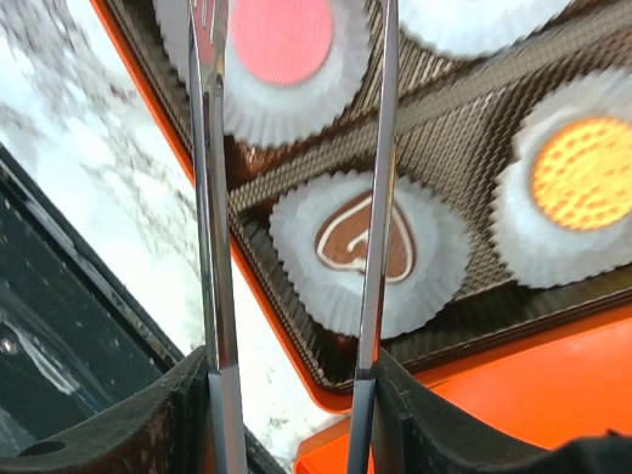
If the robot turned its wrist camera as little as possible so that the orange round near (591, 170) just slipped out of view, would it turn left or right?
(A) right (B) left
B
If the camera wanted to lean toward the orange round near (591, 170), which way would it lean, right or left?
(A) right (B) left
A
